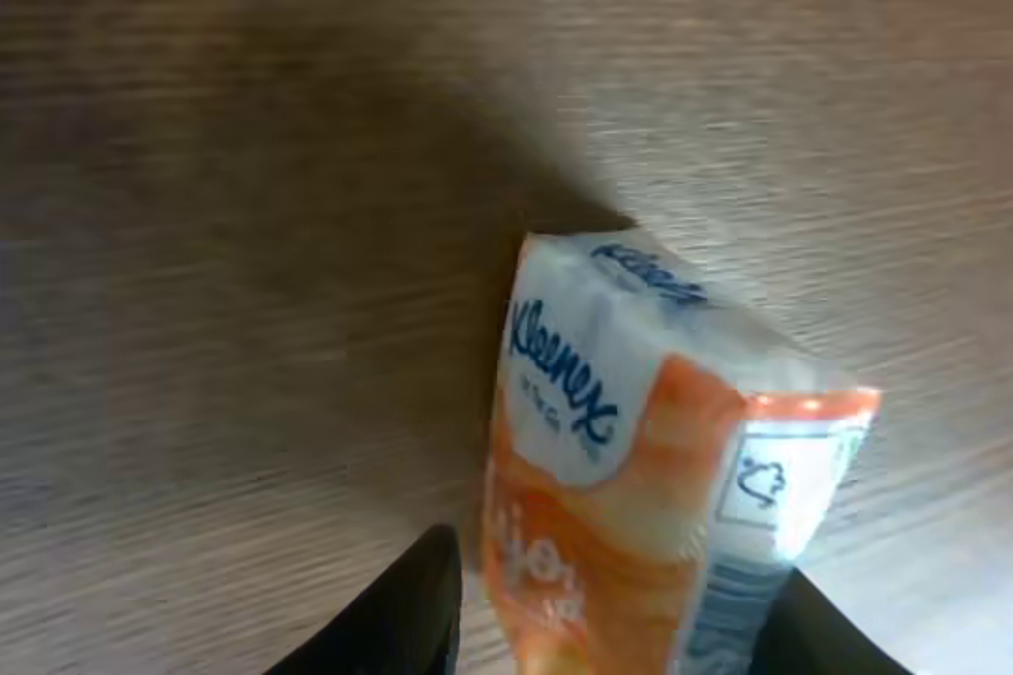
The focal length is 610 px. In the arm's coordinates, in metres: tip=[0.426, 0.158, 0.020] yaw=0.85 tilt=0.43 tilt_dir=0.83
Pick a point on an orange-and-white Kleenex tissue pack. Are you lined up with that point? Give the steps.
Orange-and-white Kleenex tissue pack: at (635, 469)
Spot straight below the gripper: (580, 558)
Offset right in the picture ≈ 0.000 m
Offset up in the picture ≈ 0.028 m
Picture right, in the arm's axes = (cos(yaw), sin(yaw)) = (cos(0.85), sin(0.85)) = (0.660, 0.751)
Picture up, in the arm's axes = (-sin(yaw), cos(yaw)) = (-0.751, 0.660)
Move = offset right * picture right + offset up * picture up = 0.000 * (0.660, 0.751) + 0.028 * (-0.751, 0.660) = (-0.021, 0.018) m
New position = tip + move = (0.426, 0.158) + (-0.021, 0.018) = (0.405, 0.176) m
Length of the move = sqrt((-0.021)^2 + 0.018^2) = 0.028 m
Lined up (within 0.02 m)? 0.028 >= 0.02, so no
